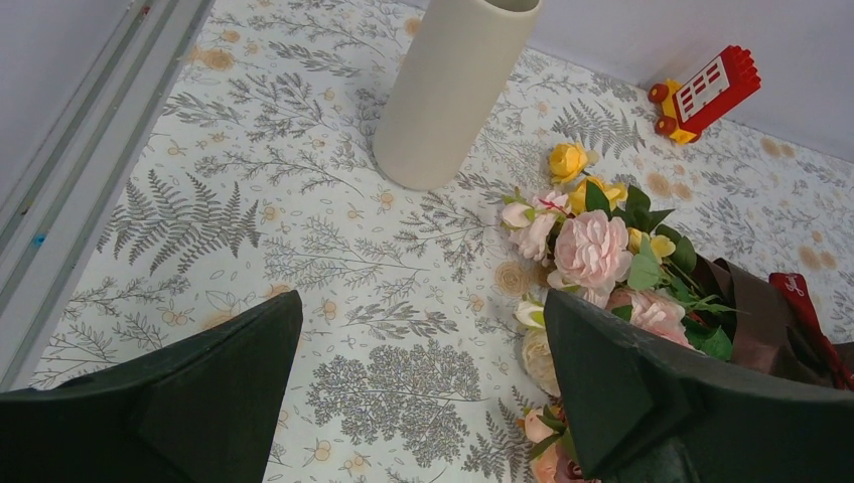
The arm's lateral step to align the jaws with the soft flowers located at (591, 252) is 14.6cm to the right.
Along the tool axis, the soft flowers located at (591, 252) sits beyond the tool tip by 16.1cm.
